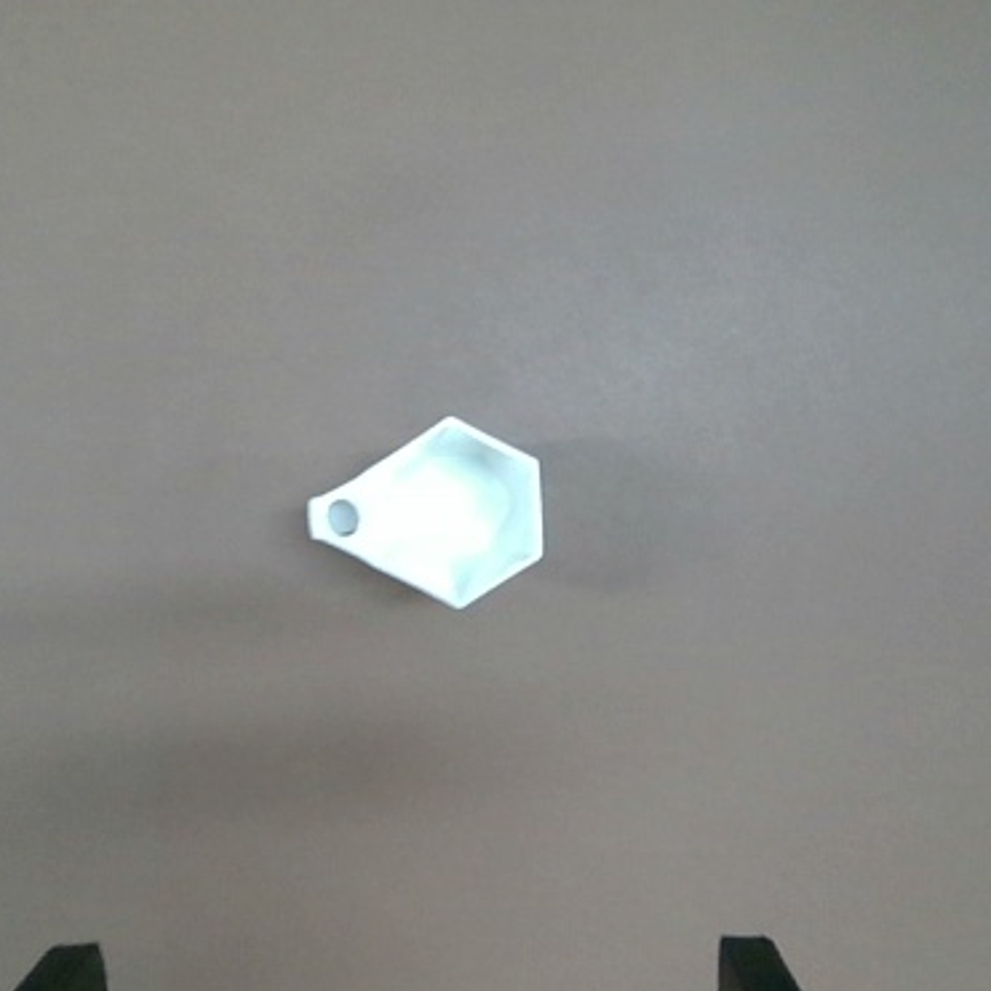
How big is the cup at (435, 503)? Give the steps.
True size ≈ 9.4 cm
Endpoints: (366, 469), (541, 555)
Size in pixels = √((541 − 366)² + (555 − 469)²) = 195 px
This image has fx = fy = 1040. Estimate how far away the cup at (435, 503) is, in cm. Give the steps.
Depth = focal length × true size / size in pixels = 1040 × 9.4 / 195 = 50.1 cm
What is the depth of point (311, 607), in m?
0.578
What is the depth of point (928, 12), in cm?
53.4
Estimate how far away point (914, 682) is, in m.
0.581
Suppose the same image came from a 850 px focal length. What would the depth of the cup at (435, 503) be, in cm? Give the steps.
Depth = focal length × true size / size in pixels = 850 × 9.4 / 195 = 41.0 cm
